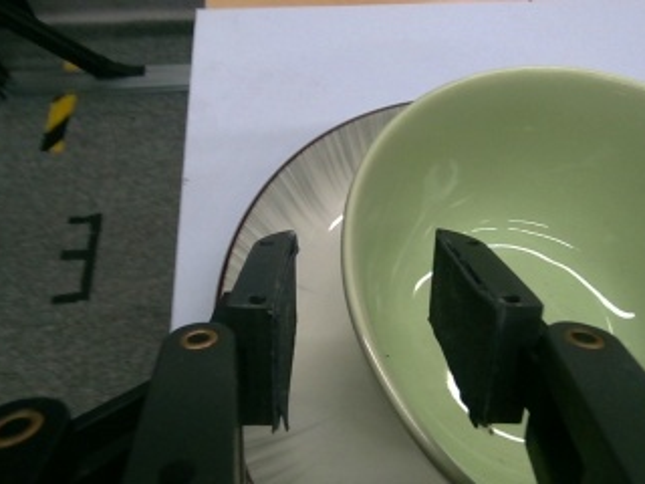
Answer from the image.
3D dist point (x=144, y=73) to point (x=230, y=115): 100.2 cm
point (x=140, y=315) z-depth: 80.2 cm
distance between point (x=1, y=156) and point (x=140, y=315): 53.8 cm
point (x=230, y=115) z-depth: 20.8 cm
distance point (x=349, y=23) to point (x=224, y=128): 10.3 cm
closer: point (x=341, y=460) or point (x=224, y=128): point (x=341, y=460)
which farther point (x=349, y=23) vs point (x=1, y=156): point (x=1, y=156)
